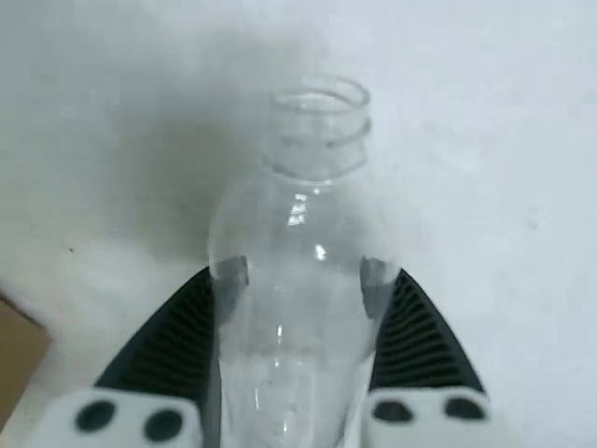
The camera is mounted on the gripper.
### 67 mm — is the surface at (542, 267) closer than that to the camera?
No

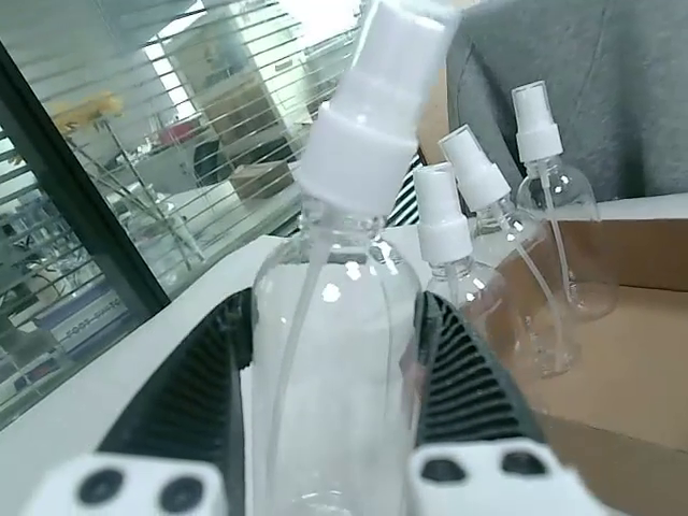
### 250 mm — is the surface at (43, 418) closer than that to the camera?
No

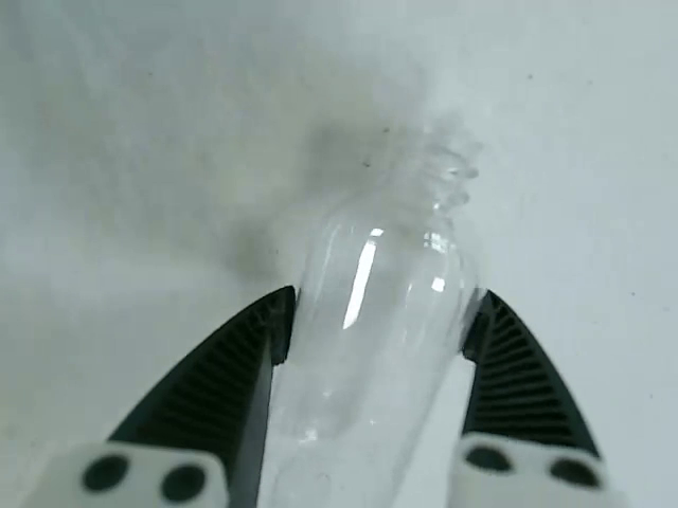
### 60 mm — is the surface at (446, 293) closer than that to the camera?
No

